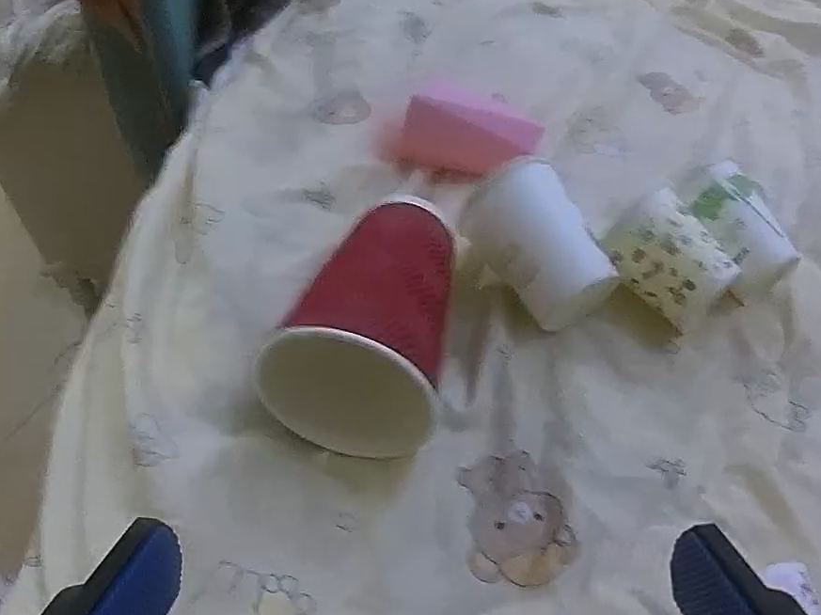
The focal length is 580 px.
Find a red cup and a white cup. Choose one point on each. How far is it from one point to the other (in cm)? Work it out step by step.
Red cup: at (350, 370), depth ≈ 24.1 cm
White cup: at (522, 222), depth ≈ 30.5 cm
Offset across the image ≈ 11.5 cm
Depth offset = 30.5 - 24.1 = 6.4 cm
Straight-line distance = sqrt(offset across the image^2 + depth offset^2) = sqrt(11.5^2 + 6.4^2) = 13.2 cm
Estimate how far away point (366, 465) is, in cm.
28.2
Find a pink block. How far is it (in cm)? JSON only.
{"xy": [454, 128], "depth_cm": 38.4}
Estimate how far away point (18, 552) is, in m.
0.76
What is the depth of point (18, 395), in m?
0.93
